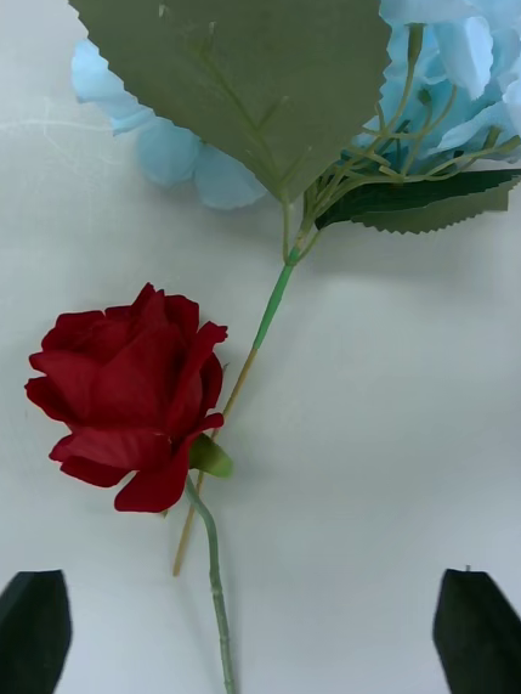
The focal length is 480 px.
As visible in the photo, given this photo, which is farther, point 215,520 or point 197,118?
point 215,520

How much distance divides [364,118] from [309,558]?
0.733 ft

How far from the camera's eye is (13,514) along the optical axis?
23.3 cm

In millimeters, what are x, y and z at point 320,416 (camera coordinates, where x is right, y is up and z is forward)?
(31, -36, 251)

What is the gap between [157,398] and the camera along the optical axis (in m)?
0.168

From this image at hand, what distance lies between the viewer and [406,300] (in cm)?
24.8

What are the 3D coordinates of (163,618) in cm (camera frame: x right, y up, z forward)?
(-5.3, -14.8, 25.6)

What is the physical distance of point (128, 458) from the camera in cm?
17.8

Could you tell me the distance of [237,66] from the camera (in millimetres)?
127

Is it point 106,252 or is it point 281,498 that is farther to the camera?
point 281,498

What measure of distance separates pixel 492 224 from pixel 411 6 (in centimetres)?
15.6

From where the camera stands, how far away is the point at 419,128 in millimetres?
175

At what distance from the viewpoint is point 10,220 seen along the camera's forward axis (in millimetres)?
211

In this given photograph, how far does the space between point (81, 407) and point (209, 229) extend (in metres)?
0.104

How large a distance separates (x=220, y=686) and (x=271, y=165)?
0.279m

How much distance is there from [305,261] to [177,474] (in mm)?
121

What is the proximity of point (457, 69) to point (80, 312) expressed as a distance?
168mm

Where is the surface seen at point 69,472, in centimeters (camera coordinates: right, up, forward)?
(-8.0, -5.2, 19.7)

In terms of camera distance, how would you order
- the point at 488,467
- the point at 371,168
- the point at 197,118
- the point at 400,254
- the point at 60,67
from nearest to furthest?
the point at 197,118, the point at 371,168, the point at 60,67, the point at 400,254, the point at 488,467

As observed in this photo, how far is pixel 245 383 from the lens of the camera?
241 mm

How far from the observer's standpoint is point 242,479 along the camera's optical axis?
0.820ft

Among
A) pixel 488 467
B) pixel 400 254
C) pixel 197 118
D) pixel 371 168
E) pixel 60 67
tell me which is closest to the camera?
pixel 197 118
